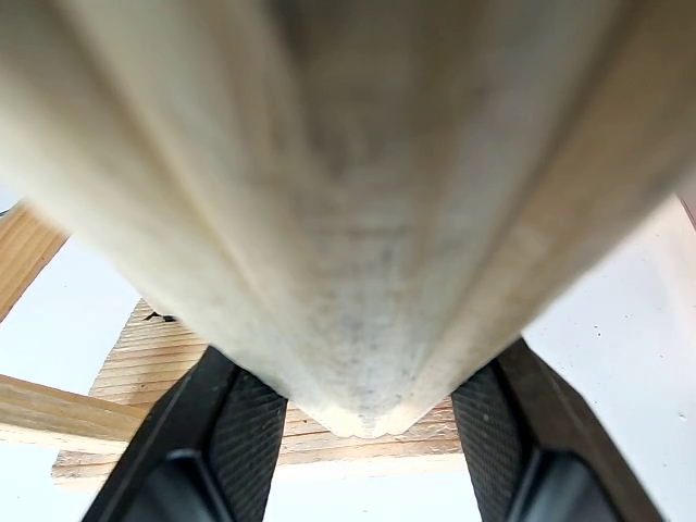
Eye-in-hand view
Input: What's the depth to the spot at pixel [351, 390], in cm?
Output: 7.0 cm
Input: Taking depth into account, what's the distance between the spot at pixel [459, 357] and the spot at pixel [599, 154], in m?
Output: 0.040 m
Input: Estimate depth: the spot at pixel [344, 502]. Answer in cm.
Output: 16.6 cm
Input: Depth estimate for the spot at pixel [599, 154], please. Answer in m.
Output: 0.038 m
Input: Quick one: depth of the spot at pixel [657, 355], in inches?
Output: 8.3 in
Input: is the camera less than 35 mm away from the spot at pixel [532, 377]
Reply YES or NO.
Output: NO
